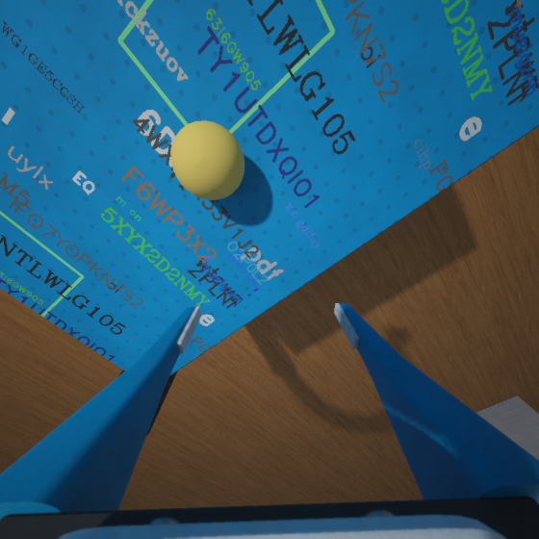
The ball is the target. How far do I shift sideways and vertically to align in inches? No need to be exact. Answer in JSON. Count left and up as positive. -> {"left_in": 2, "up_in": 3}
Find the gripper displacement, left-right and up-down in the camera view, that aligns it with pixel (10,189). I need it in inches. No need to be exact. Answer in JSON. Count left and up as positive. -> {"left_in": 10, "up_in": 2}
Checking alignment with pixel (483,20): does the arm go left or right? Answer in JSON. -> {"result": "right"}
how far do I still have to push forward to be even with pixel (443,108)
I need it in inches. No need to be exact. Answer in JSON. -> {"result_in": 5}
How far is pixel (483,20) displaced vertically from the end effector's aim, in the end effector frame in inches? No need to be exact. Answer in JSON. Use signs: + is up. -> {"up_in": 7}
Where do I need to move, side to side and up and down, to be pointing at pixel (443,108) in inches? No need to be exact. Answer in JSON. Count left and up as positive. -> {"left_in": -6, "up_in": 5}
